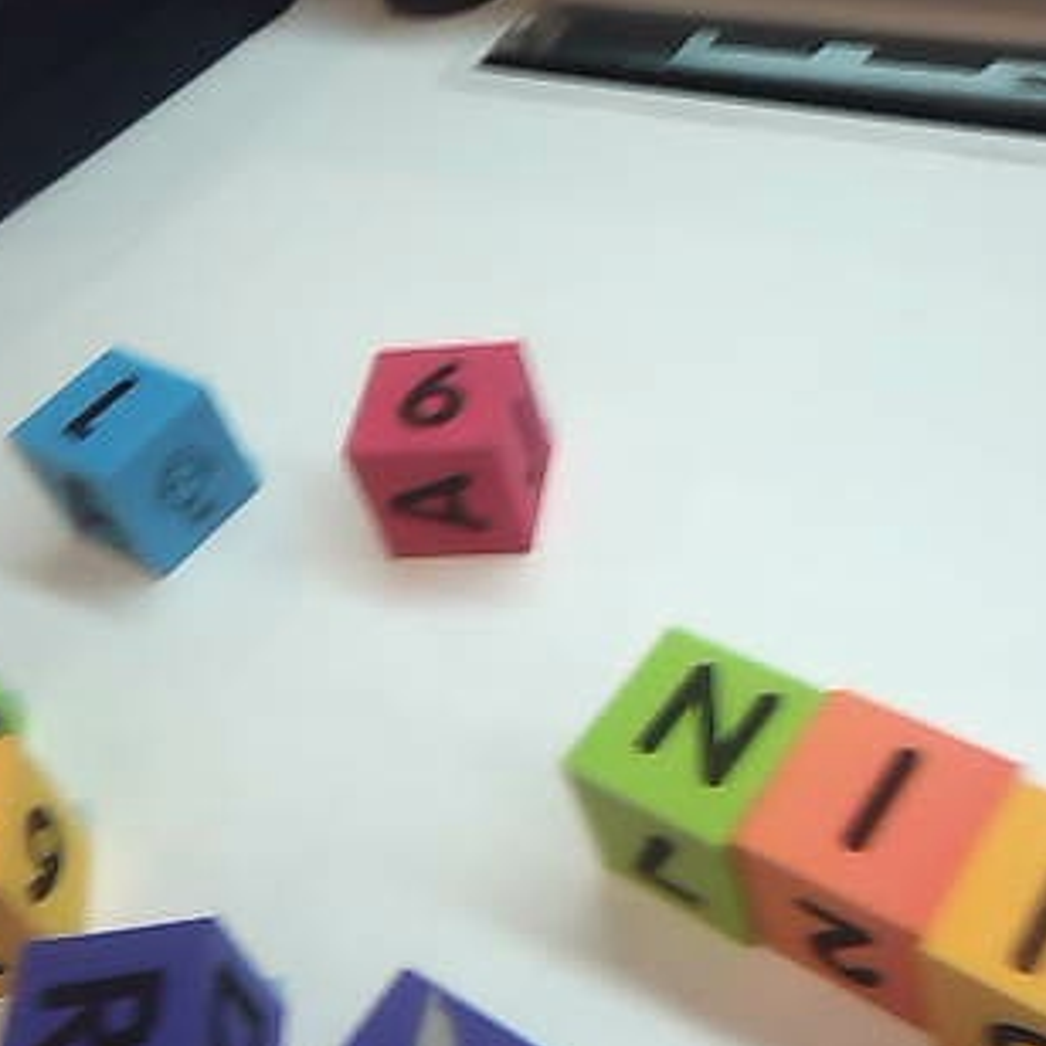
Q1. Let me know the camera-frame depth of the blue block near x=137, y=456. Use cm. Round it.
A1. I'd say 51 cm.

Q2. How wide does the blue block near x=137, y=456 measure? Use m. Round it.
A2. roughly 0.06 m

